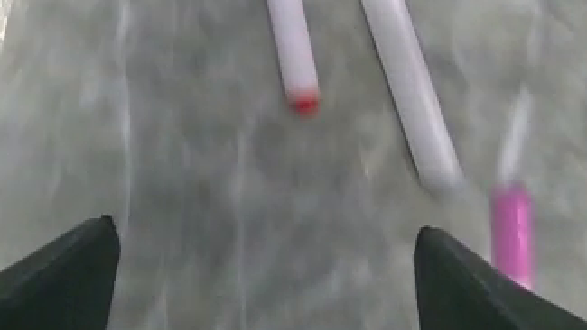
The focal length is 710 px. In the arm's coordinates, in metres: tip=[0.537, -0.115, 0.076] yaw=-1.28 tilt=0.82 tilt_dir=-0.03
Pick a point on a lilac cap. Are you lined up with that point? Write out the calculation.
Lilac cap: at (510, 201)
Where the gripper would land, going straight down: (209, 193)
Offset right in the picture ≈ 0.100 m
Offset up in the picture ≈ -0.006 m
Picture right, in the arm's axes = (cos(yaw), sin(yaw)) = (cos(-1.28), sin(-1.28)) = (0.287, -0.958)
Picture up, in the arm's axes = (-sin(yaw), cos(yaw)) = (0.958, 0.287)
Move = offset right * picture right + offset up * picture up = 0.100 * (0.287, -0.958) + (-0.006) * (0.958, 0.287) = (0.023, -0.098) m
Goal = tip + move = (0.537, -0.115) + (0.023, -0.098) = (0.560, -0.213) m
Length of the move = sqrt(0.023^2 + (-0.098)^2) = 0.101 m
Lined up (within 0.02 m)? 0.101 >= 0.02, so no
